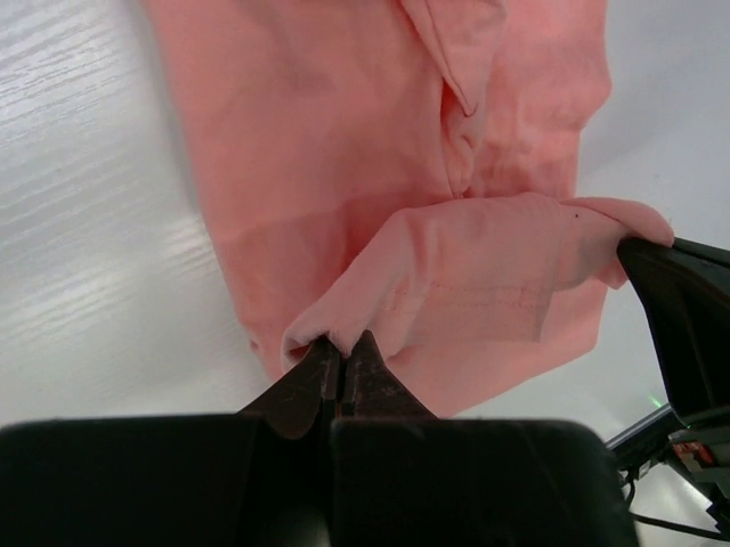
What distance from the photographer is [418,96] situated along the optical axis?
172mm

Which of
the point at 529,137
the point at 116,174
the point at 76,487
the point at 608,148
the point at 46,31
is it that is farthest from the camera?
the point at 608,148

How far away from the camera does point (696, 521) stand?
2.134 ft

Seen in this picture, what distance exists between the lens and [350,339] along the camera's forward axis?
12.1 centimetres

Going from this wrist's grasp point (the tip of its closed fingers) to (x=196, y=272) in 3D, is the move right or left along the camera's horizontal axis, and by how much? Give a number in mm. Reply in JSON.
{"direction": "left", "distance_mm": 67}

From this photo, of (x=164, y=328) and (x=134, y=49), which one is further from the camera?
(x=164, y=328)

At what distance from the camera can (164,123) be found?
0.159 metres

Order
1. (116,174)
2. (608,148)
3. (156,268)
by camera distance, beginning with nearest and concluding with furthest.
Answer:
(116,174) → (156,268) → (608,148)

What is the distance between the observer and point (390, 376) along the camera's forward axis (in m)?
0.095

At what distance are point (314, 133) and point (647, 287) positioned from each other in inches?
6.00

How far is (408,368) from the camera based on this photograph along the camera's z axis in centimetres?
21.9

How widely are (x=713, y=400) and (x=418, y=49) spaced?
6.65 inches

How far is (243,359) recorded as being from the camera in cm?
22.1

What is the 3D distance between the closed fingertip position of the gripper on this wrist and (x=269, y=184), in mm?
67

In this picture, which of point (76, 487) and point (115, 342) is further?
point (115, 342)

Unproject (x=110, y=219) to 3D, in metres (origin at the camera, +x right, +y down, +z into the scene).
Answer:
(-0.097, -0.023, 0.166)

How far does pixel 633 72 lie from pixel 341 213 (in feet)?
0.570

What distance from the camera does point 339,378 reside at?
0.095 m

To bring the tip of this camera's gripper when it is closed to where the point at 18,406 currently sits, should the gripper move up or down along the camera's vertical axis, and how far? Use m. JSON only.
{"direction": "down", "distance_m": 0.037}

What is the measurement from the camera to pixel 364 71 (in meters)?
0.165

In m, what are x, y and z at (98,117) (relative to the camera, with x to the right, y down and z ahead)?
(-0.092, -0.055, 0.150)

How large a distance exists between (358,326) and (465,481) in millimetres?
98

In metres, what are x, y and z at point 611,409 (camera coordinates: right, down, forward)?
(0.228, 0.122, 0.414)

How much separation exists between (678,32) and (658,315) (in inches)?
6.01

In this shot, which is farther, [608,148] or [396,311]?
[608,148]

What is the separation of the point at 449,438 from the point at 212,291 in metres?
0.181

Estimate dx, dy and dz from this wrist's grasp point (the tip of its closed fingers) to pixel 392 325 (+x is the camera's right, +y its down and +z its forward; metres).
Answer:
(0.015, 0.001, 0.016)
